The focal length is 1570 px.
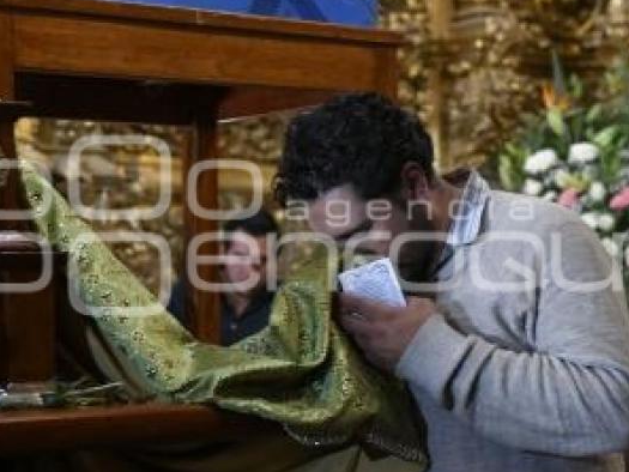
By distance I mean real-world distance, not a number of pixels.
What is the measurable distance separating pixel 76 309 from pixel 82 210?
2.91 metres

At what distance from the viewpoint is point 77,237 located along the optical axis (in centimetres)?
151

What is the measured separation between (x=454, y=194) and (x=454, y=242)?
0.06 metres

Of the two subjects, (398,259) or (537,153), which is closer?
(398,259)

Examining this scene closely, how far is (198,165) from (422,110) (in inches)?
130

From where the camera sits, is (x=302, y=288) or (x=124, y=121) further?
(x=124, y=121)

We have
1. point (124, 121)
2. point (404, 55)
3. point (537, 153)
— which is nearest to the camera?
point (124, 121)

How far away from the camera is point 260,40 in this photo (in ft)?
6.43

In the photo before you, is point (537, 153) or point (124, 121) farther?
point (537, 153)

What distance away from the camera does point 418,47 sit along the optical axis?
5698 mm

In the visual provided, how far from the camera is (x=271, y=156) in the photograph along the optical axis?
5.15 m

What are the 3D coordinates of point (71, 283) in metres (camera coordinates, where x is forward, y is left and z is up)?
(1.51, 0.23, -0.05)

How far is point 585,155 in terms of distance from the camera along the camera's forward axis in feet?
12.5

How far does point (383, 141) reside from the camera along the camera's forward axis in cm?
168

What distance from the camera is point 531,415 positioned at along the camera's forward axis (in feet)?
5.24

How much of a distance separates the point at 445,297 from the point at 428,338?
0.14 meters

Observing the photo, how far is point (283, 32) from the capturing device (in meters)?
1.98

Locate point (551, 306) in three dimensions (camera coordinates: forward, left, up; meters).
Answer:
(1.67, -0.25, -0.07)

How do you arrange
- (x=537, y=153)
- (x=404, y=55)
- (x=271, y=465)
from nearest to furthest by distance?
(x=271, y=465), (x=537, y=153), (x=404, y=55)

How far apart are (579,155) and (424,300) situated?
2228 millimetres

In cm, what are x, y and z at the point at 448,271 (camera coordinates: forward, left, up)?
(177, -15, -4)

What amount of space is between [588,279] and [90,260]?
535 mm

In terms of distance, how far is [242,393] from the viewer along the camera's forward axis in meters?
1.46
